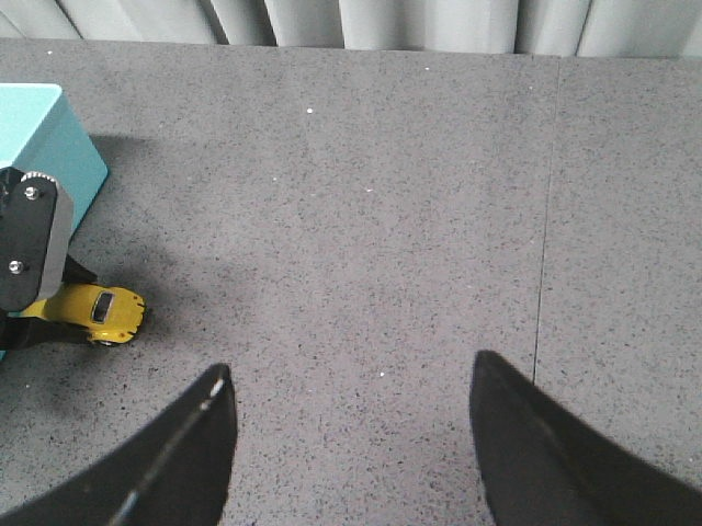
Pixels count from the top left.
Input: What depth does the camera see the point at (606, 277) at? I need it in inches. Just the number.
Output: 16.3
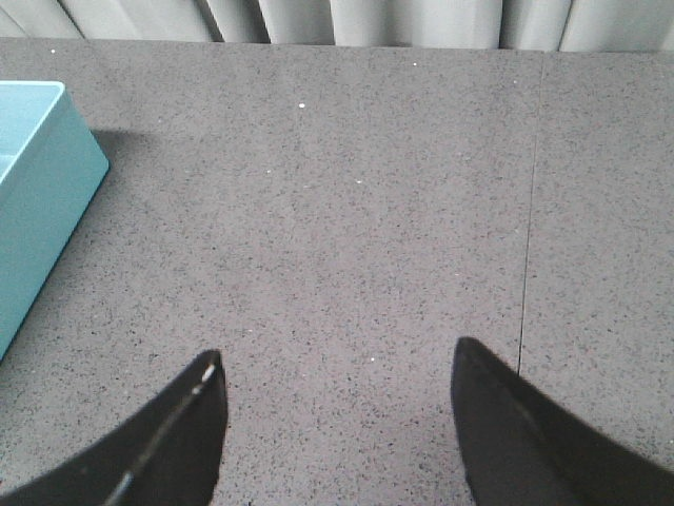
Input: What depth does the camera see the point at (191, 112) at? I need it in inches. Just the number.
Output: 23.3
